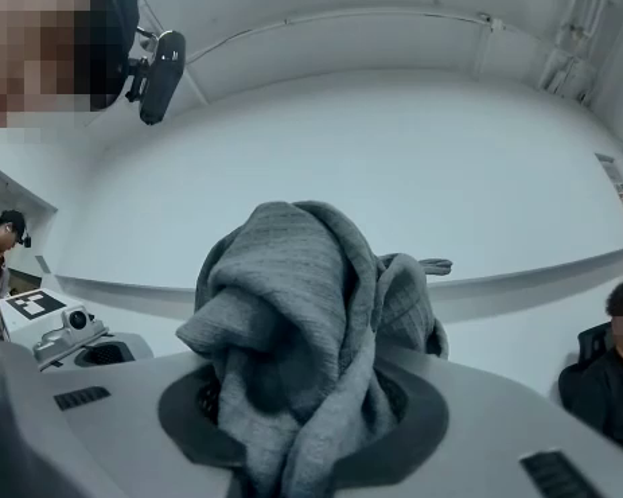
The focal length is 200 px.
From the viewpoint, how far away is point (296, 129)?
1.12 metres

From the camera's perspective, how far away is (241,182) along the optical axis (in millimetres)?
1030

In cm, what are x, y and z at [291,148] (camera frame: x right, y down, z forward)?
(-11.3, -56.1, 105.9)

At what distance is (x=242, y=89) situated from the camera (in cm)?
145.2

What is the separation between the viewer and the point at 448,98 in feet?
3.38

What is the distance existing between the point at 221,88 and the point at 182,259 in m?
1.56

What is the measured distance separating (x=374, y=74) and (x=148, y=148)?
6.838ft

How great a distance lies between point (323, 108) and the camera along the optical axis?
3.808 ft

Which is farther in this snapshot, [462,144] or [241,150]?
[241,150]

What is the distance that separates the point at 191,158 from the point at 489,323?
1956 mm

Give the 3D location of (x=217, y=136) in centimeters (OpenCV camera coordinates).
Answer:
(-67.5, -80.1, 125.7)

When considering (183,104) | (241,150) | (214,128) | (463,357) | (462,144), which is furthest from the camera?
(183,104)

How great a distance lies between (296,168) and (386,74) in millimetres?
1186

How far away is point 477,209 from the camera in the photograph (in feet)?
2.42

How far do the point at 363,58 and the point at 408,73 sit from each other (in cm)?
37.6

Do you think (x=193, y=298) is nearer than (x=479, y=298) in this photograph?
No

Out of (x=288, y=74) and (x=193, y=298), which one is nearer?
(x=193, y=298)

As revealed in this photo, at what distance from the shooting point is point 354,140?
1.00 meters

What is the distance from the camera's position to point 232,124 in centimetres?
128.3

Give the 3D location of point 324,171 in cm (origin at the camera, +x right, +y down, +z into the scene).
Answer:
(6.6, -37.9, 95.2)

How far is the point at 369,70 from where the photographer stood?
1290mm

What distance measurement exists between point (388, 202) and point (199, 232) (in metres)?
0.92

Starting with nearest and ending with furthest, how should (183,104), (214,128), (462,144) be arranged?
(462,144)
(214,128)
(183,104)
